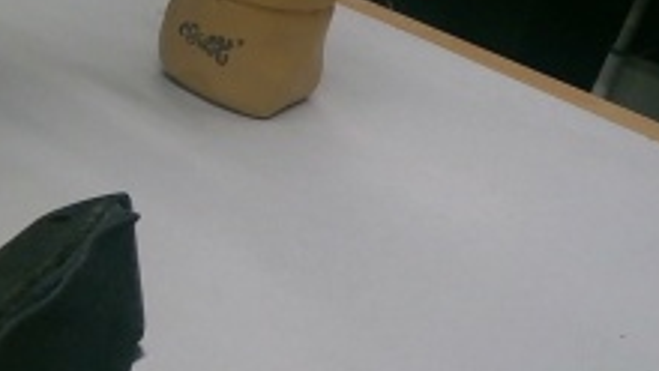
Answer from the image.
Which of these is closer to the viewer: point (468,213) or point (10,327)?
Point (10,327) is closer.

Which has the larger distance to the camera, point (169,318) or point (516,285)?
Point (516,285) is further away.

Between point (43,106) and point (10,327), what's the distance?
That's roughly 26.5 cm.

which one closer to camera, point (37,118) or point (22,10)?
Point (37,118) is in front.

For this image, is point (43,106) less than 60 cm away from the camera?
Yes

how far away is point (37,118) from point (169,318)
Approximately 13.4 cm.

